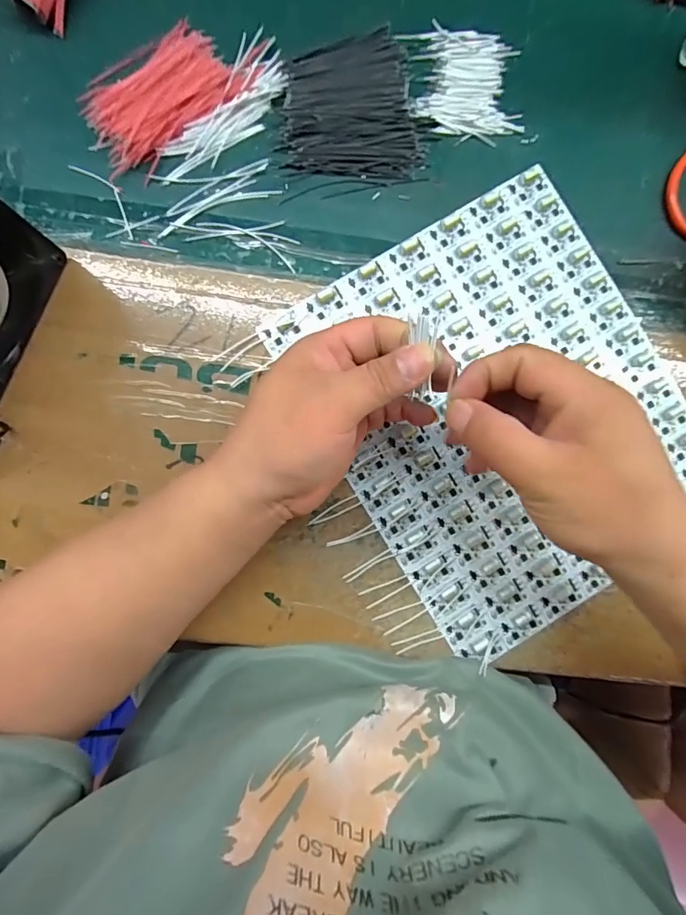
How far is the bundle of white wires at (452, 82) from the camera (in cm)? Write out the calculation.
Edges: (408, 53), (519, 53)
True span ≈ 8.2 cm
Span in the image = 519 − 408 = 111 px
Focal length ≈ 440 px
Distance from the camera = focal length × true span ÷ span in the image = 440 × 8.2 ÷ 111 = 32.5 cm
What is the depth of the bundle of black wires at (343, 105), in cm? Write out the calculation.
Edges: (382, 27), (381, 183)
True span ≈ 11.3 cm
Span in the image = √((382 − 381)² + (183 − 27)²) = 156 px
Distance from the camera = focal length × true span ÷ span in the image = 440 × 11.3 ÷ 156 = 31.9 cm
